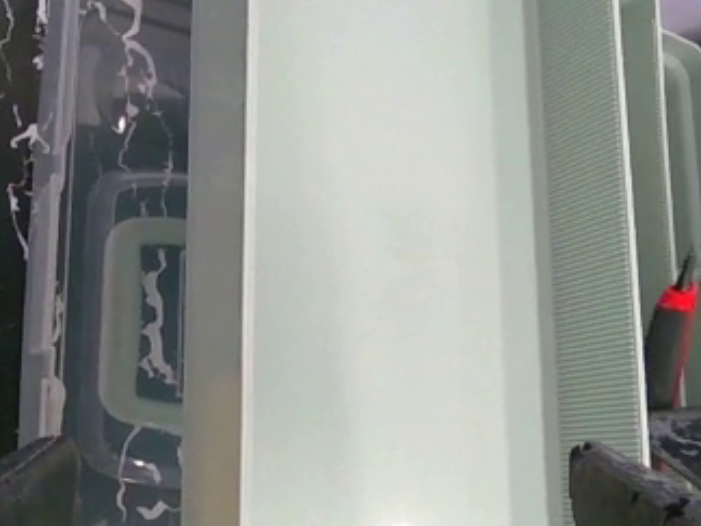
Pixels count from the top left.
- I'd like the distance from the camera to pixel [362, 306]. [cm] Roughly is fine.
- about 30 cm
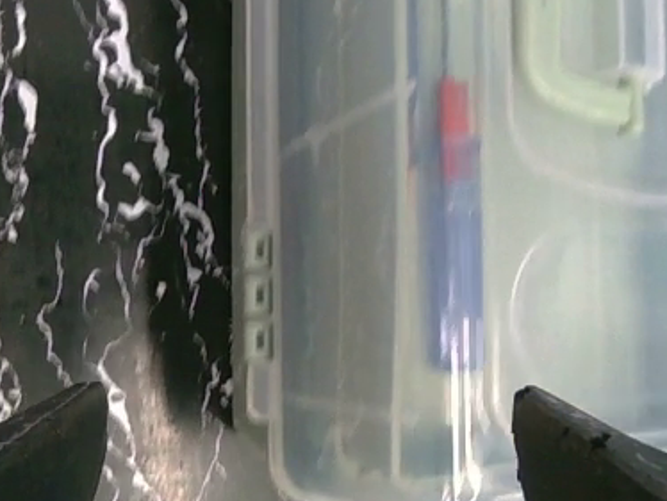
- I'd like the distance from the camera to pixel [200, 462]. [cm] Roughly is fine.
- about 39 cm
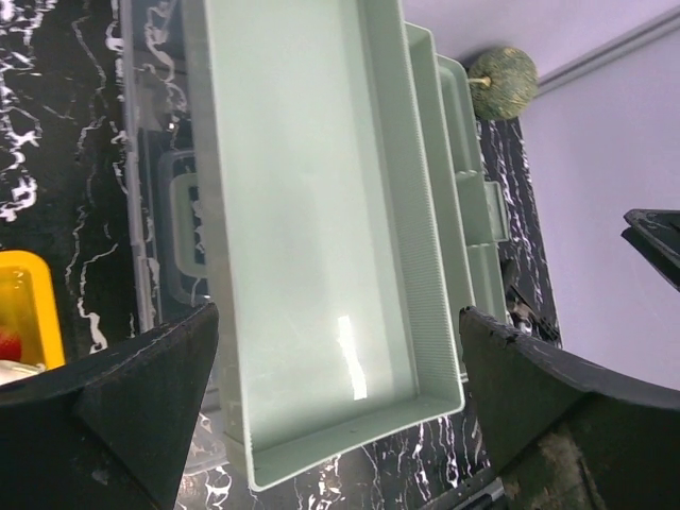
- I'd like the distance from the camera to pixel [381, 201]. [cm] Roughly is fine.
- about 34 cm
